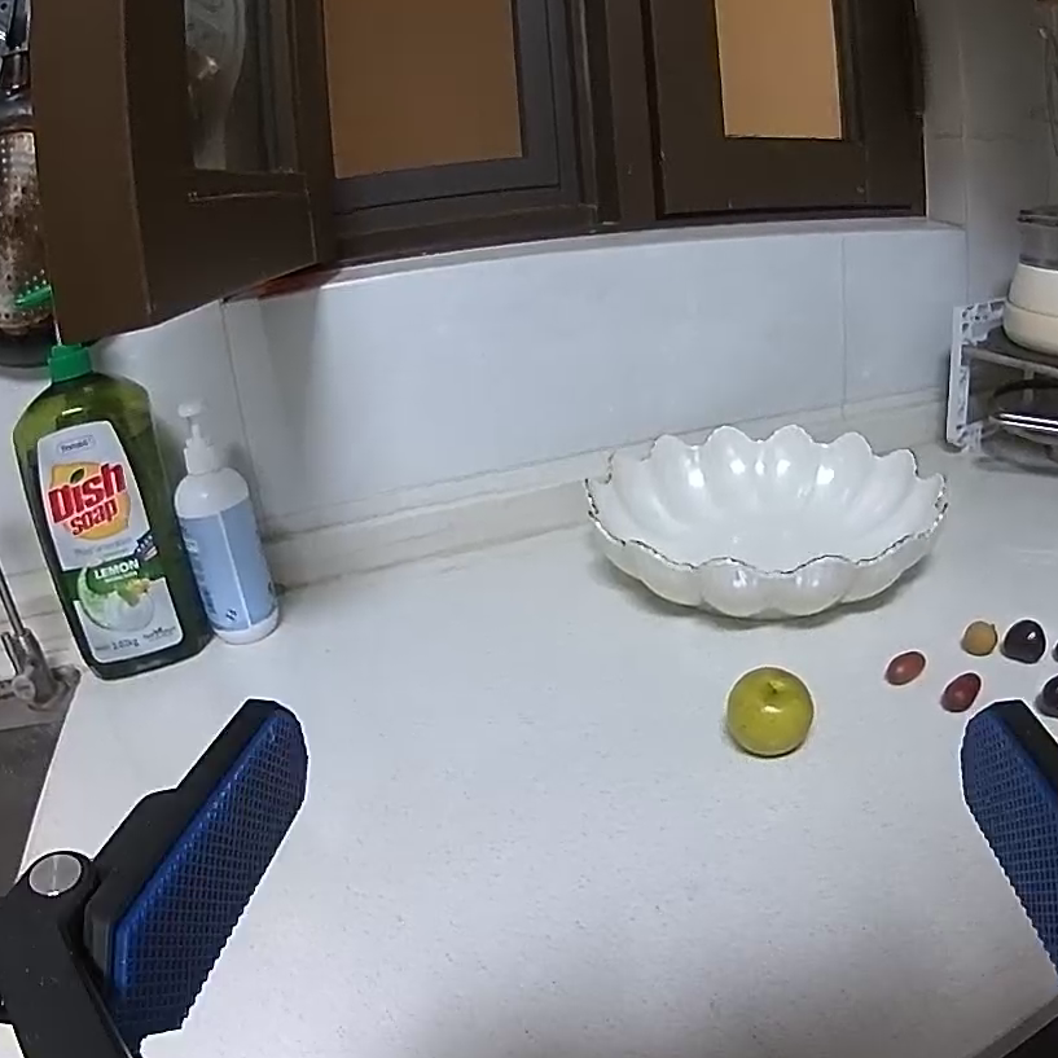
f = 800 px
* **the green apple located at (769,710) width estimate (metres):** 0.049
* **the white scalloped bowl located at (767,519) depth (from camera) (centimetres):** 69.9
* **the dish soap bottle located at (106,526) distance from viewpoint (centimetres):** 47.4
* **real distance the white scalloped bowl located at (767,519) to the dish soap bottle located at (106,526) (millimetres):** 540
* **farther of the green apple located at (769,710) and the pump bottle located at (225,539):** pump bottle
